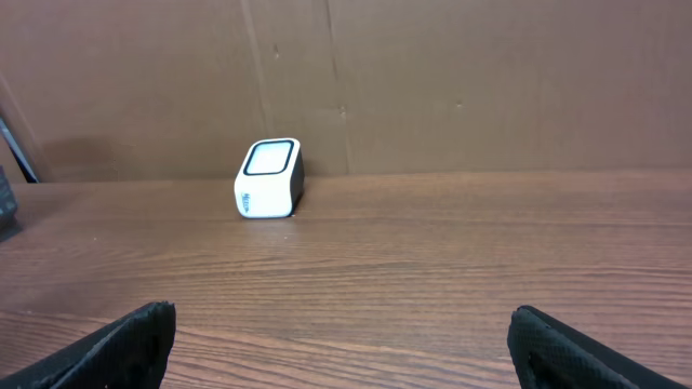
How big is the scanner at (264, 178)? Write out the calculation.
Actual size ≈ 11.0 cm
Edges: (235, 178), (304, 178)
Size in the image = 304 - 235 = 69 px
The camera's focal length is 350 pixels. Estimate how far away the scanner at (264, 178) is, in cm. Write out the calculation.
Depth = focal length × actual size / size in the image = 350 × 11.0 / 69 = 55.8 cm
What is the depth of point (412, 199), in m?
0.540
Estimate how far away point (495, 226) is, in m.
0.445
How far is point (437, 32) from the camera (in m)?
0.522
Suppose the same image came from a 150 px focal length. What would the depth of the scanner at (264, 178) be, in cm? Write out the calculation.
Depth = focal length × actual size / size in the image = 150 × 11.0 / 69 = 23.9 cm
